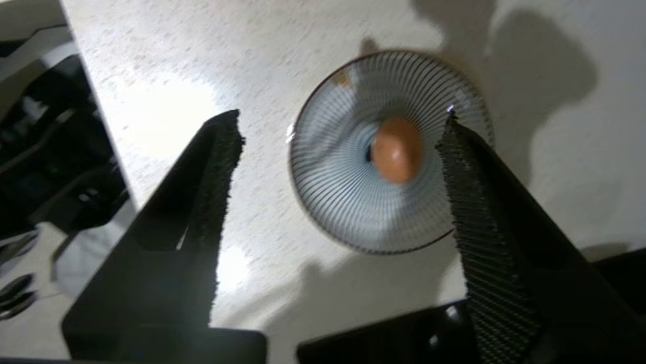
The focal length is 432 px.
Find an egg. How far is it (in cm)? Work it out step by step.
Position in the image: (397, 149)
Endpoints: (397, 117), (397, 185)
Size in pixels = 185 - 117 = 68 px
Actual size ≈ 5.7 cm
Distance from the camera = focal length · actual size / size in pixels = 432 · 5.7 / 68 = 36.2 cm
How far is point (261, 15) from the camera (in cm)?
36.0
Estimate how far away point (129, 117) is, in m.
0.381
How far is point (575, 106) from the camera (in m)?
0.374
